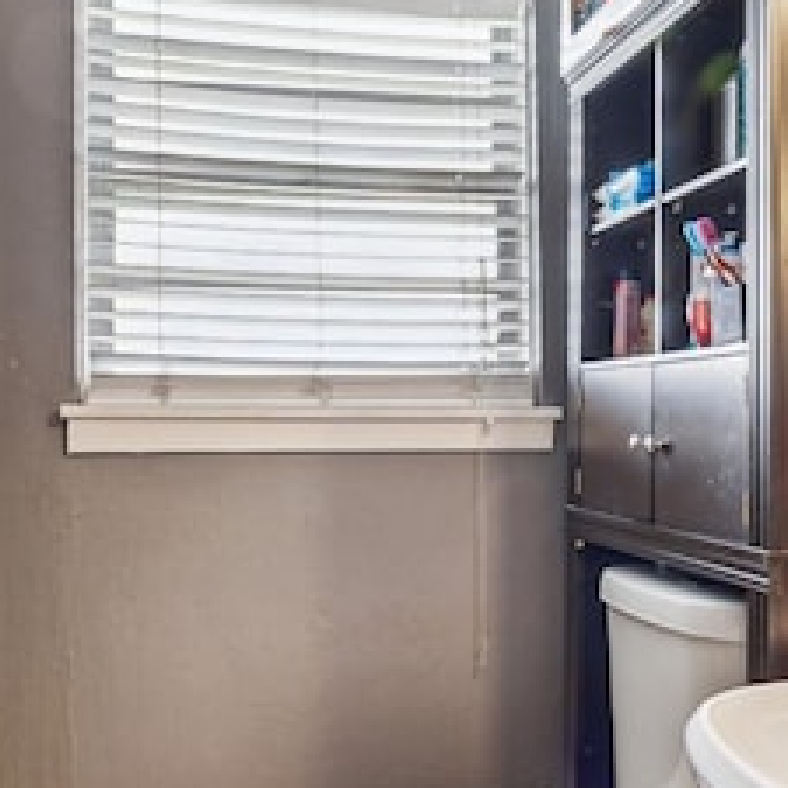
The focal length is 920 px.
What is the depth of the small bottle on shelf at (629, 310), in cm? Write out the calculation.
Endpoints: (626, 273), (625, 356)
Physical size ≈ 14.0 cm
Size in the image = √((626 − 625)² + (356 − 273)²) = 83 px
Depth = focal length × physical size ÷ size in the image = 920 × 14.0 ÷ 83 = 155.2 cm
